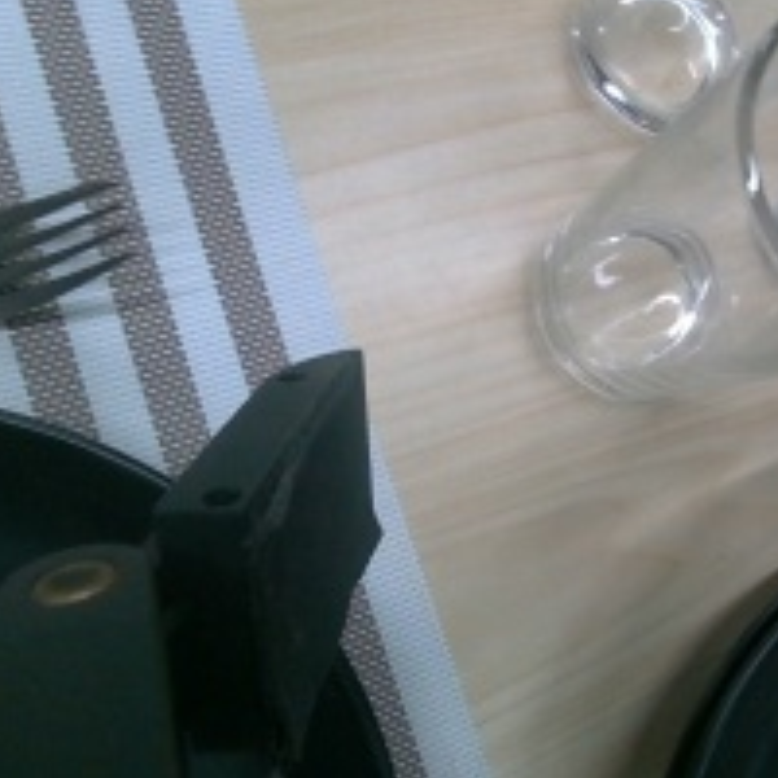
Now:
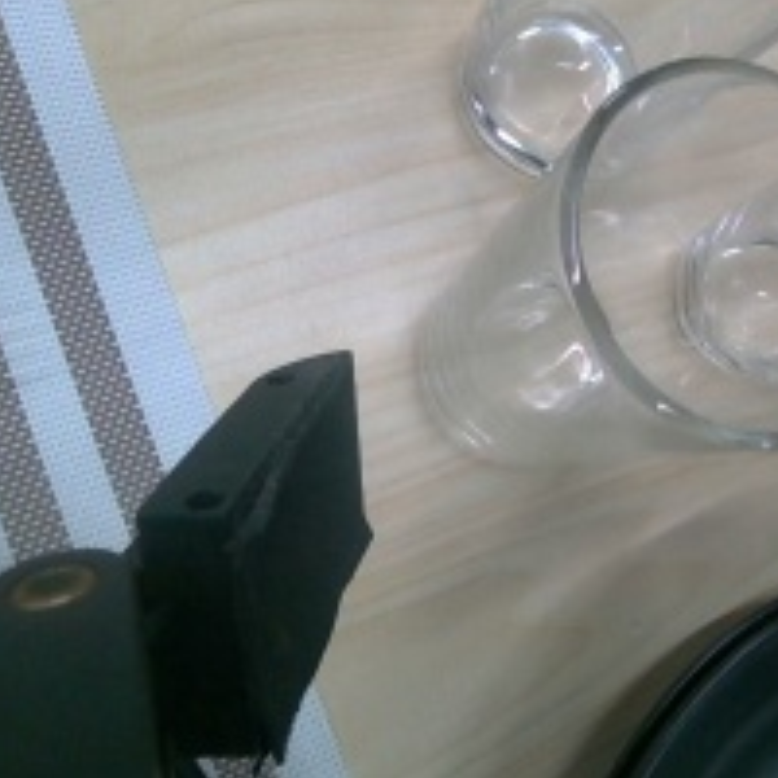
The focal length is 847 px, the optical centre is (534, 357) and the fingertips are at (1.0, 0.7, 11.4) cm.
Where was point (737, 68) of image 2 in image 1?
out of view
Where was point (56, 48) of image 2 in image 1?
out of view
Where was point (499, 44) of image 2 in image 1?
[608, 7]
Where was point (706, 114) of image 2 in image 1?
out of view
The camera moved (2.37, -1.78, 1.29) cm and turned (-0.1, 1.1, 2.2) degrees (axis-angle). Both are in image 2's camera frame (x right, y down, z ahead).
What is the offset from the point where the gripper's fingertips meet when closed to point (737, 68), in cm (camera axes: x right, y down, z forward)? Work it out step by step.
Match in image 1: out of view, so can't triangulate
Estimated depth ≈ 13.5 cm
Right of the camera = (x − centre x) × depth / focal length = (737 − 534) × 13.5 / 847 = 3.2 cm
Down from the camera = (y − centre y) × depth / focal length = (68 − 357) × 13.5 / 847 = -4.6 cm
From the fingertips = (right, down, depth) − fingertips = (3.2, -4.6, 13.5) − (1.0, 0.7, 11.4) = (2.2, -5.3, 2.1) cm
Would closing now pinch that exact spot? no
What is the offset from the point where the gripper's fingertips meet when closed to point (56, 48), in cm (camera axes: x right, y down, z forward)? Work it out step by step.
Match in image 1: out of view, so can't triangulate
Estimated depth ≈ 20.2 cm
Right of the camera ≈ -11.5 cm
Down from the camera ≈ -7.5 cm
From the fingertips = (right, down, depth) − fingertips = (-11.5, -7.5, 20.2) − (1.0, 0.7, 11.4) = (-12.5, -8.2, 8.8) cm
Would closing now pinch that exact spot? no
